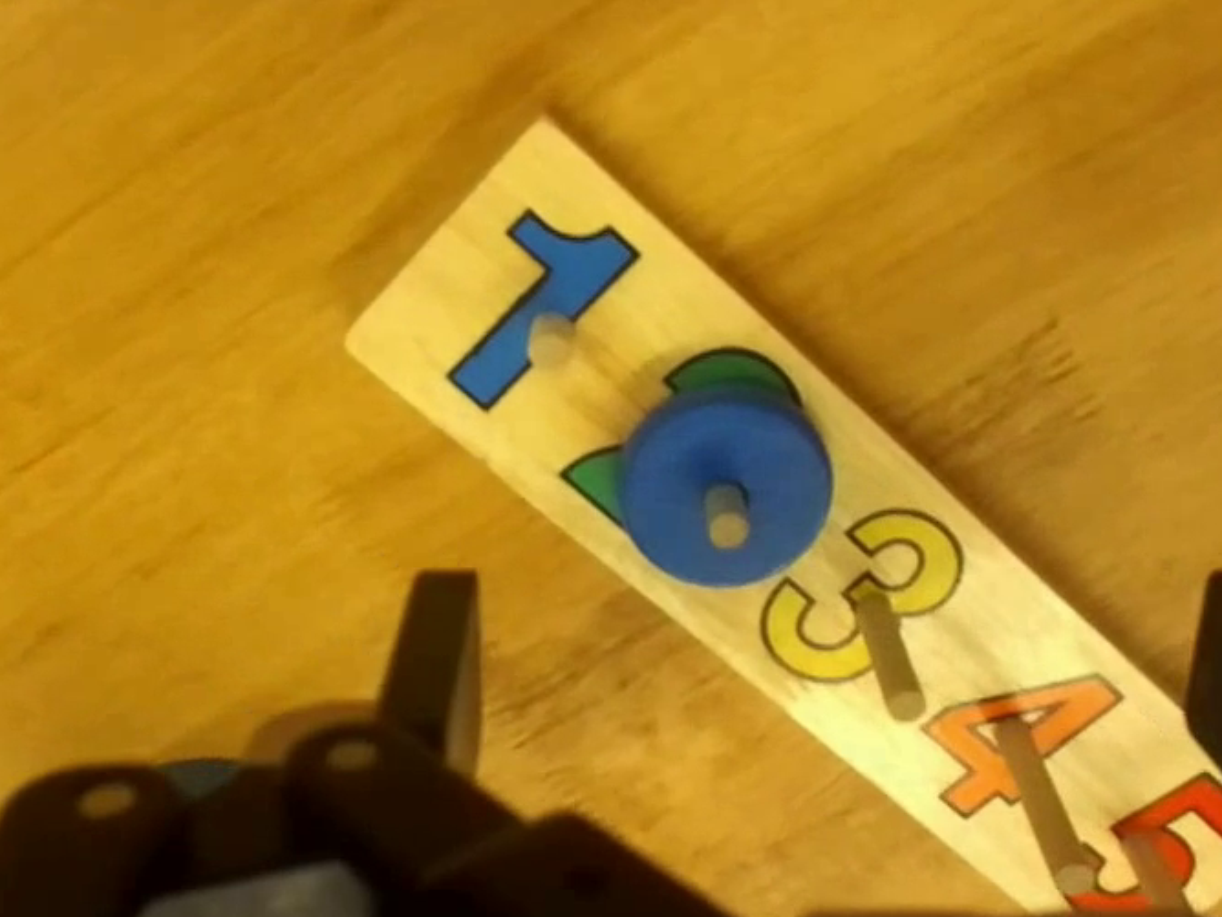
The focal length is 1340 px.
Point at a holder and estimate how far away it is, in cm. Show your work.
Pixel: (988, 632)
Endpoints: (741, 674), (924, 467)
Size in pixels = √((924 − 741)² + (674 − 467)²) = 276 px
True size ≈ 5.4 cm
Distance from the camera = focal length × true size ÷ size in pixels = 1340 × 5.4 ÷ 276 = 26.2 cm
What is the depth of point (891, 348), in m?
0.24
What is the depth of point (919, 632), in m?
0.26
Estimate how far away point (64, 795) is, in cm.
10.4
